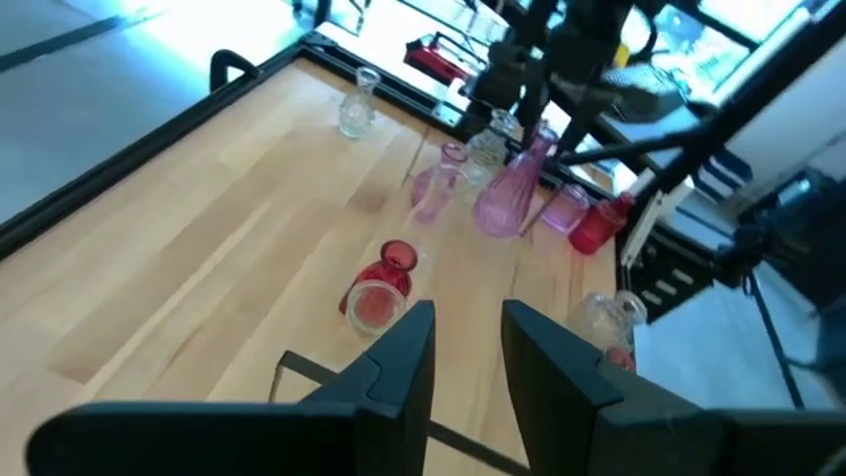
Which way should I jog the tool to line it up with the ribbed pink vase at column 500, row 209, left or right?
right
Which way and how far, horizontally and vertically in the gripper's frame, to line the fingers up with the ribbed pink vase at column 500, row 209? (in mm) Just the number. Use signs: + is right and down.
(81, 91)
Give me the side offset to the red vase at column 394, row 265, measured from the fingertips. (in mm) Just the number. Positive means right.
-42
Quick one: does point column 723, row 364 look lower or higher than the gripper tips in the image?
lower
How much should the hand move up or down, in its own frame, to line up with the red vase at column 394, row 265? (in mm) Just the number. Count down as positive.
106
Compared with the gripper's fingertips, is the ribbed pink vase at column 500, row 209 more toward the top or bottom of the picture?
top
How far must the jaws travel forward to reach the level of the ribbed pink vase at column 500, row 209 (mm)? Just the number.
426
